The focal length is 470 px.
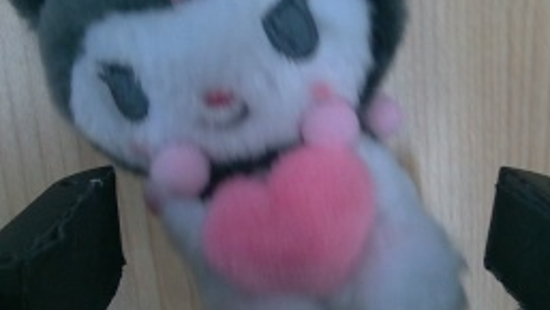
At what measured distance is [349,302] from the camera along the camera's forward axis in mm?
69

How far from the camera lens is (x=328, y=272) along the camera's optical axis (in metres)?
0.066

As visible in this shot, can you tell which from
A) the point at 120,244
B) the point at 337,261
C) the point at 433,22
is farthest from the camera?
the point at 433,22

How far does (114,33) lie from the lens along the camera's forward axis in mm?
70

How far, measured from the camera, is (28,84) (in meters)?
0.120

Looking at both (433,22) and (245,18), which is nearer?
(245,18)

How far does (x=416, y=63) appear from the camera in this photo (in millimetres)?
128

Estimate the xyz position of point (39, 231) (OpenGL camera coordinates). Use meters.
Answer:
(-0.036, -0.012, -0.069)

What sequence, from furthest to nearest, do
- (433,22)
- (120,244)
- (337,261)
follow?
1. (433,22)
2. (120,244)
3. (337,261)

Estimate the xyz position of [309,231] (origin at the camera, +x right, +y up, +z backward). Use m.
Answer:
(0.005, -0.011, -0.065)

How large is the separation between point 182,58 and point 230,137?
1.4 centimetres

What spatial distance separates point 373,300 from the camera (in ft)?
0.222

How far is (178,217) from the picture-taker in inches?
2.87

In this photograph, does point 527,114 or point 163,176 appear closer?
point 163,176

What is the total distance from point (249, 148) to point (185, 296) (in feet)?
0.232

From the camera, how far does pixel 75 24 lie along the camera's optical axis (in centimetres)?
7.1

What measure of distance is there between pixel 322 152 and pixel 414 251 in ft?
0.065

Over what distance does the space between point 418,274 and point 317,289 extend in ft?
0.048

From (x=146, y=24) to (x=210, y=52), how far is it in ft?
0.034

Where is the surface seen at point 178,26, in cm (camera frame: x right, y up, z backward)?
(-1.4, 1.9, -6.8)

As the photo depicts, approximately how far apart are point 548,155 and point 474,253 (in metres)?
0.034

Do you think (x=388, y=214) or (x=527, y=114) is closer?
(x=388, y=214)

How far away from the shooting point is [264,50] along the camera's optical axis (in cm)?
6.9
